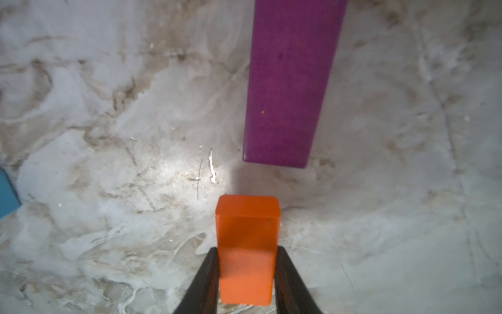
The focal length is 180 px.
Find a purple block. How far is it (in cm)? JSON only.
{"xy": [297, 27], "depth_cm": 5.8}
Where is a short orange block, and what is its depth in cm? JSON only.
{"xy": [248, 216], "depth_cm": 7.7}
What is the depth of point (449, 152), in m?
0.083
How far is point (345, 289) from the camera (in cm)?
12.9
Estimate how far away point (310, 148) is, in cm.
7.3
